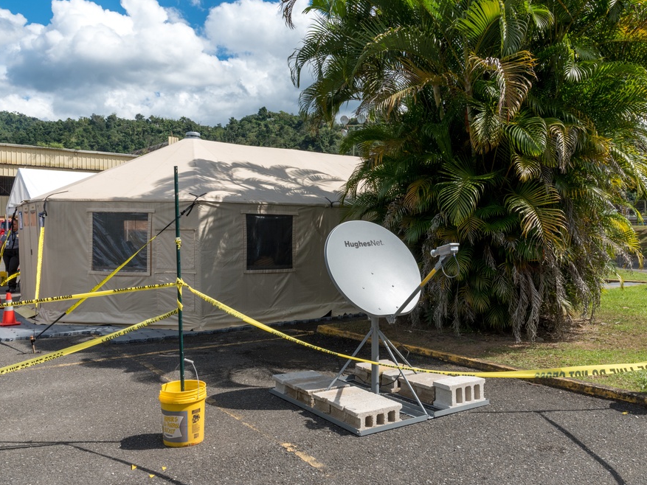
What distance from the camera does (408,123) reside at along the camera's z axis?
9422mm

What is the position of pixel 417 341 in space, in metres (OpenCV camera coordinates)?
(1.54, 1.61, 8.83)

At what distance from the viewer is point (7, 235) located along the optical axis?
45.0 feet

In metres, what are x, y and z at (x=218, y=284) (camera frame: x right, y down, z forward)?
(-2.01, 0.79, 10.39)

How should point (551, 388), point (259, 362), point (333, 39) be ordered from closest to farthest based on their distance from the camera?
point (551, 388)
point (259, 362)
point (333, 39)

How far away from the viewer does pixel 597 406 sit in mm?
5819

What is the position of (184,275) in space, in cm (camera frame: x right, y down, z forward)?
(-261, 62, 1024)

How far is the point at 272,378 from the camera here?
7147 mm

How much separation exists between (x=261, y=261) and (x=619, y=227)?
6.65 meters

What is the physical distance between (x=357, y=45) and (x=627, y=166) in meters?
4.97

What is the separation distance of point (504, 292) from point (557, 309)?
1016mm

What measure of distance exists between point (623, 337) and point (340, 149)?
19.8ft

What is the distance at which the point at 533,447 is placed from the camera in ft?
15.7

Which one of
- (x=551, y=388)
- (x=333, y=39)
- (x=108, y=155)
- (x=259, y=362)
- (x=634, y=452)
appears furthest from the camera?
(x=108, y=155)

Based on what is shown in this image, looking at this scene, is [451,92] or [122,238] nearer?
[451,92]

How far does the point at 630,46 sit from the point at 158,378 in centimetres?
888

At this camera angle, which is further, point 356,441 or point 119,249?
point 119,249

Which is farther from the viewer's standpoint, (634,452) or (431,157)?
(431,157)

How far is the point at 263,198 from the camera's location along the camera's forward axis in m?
11.0

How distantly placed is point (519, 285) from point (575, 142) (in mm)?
2325

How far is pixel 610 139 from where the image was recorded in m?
8.47

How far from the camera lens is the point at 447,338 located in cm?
891

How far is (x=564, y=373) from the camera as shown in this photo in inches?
206
